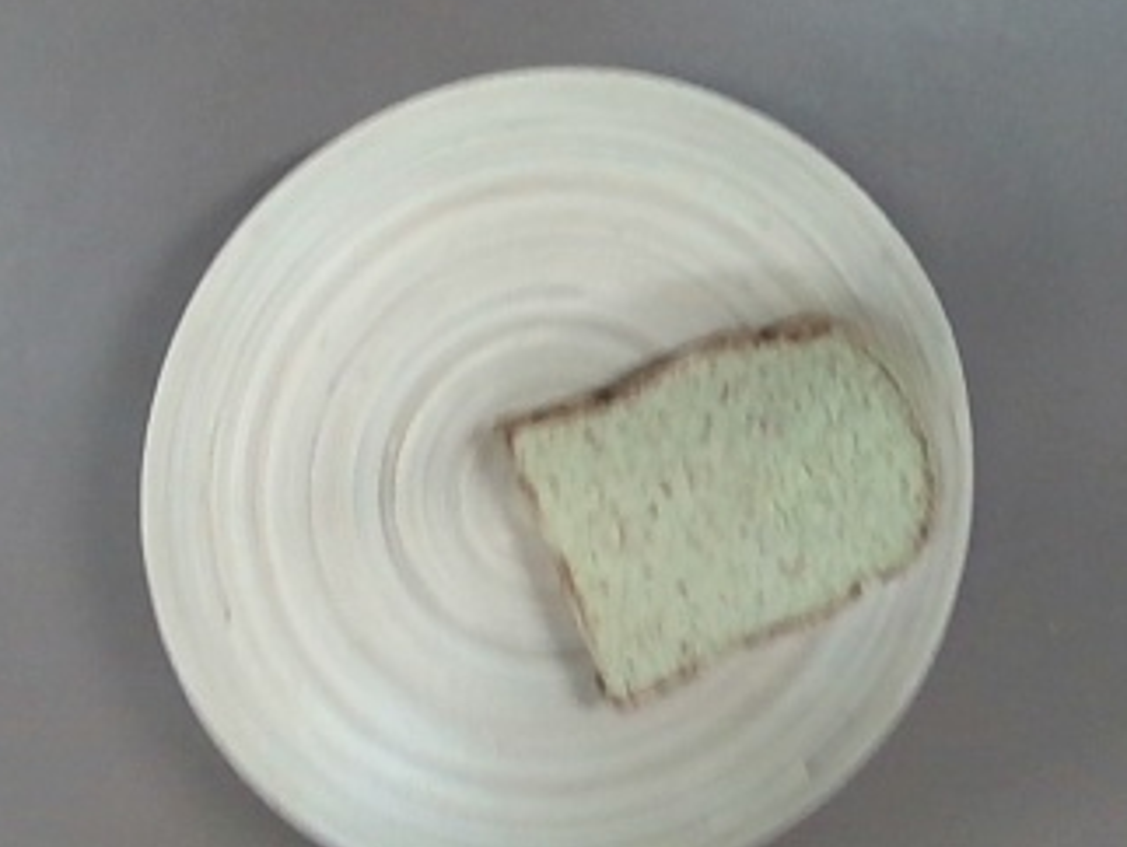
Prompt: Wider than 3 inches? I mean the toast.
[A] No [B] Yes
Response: [B] Yes

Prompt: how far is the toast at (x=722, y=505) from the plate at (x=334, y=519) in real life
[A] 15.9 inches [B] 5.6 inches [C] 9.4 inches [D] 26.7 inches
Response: [B] 5.6 inches

